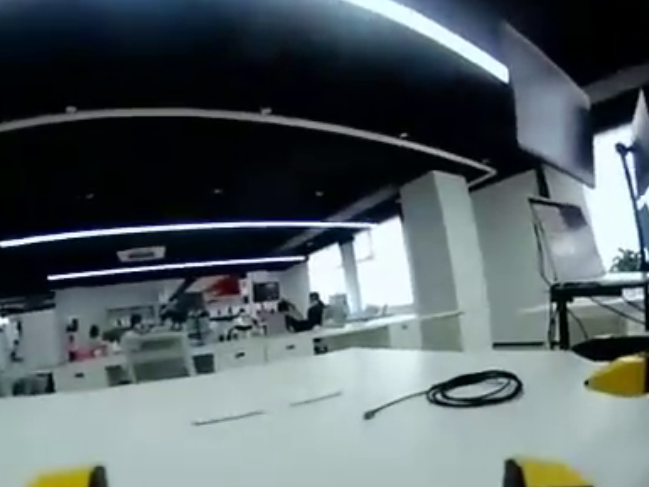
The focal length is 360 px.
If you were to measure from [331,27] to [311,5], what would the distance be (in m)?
0.284

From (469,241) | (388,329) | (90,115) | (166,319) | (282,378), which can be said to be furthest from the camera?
(166,319)

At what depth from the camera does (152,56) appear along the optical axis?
2128 millimetres

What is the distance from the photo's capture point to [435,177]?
16.125 ft

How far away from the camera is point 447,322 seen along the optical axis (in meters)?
4.376

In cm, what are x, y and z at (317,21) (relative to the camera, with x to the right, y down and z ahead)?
(-1.8, -165.4, 223.9)

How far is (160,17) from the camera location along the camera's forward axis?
5.972ft

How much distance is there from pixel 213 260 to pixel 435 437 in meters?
6.188

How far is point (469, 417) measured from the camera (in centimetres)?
40.2

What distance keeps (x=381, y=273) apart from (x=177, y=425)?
5.839 m

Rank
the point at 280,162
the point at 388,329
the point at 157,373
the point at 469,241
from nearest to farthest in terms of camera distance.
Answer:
the point at 157,373
the point at 388,329
the point at 280,162
the point at 469,241

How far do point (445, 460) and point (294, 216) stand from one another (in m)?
5.768

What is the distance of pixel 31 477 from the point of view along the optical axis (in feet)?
0.795

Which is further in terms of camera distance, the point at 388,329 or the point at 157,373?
the point at 388,329

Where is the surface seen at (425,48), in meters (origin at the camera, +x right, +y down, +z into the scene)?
(0.875, -1.712, 2.636)

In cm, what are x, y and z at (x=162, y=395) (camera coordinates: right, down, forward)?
(-41.5, 37.7, 77.6)

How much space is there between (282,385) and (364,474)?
0.553 meters

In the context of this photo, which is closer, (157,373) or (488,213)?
(157,373)

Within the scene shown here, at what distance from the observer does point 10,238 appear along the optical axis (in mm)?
3757

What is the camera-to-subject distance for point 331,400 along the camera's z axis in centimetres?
60.5

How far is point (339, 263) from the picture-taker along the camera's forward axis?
20.543 feet

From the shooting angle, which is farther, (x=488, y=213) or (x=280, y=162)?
(x=488, y=213)

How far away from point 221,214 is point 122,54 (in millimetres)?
3474
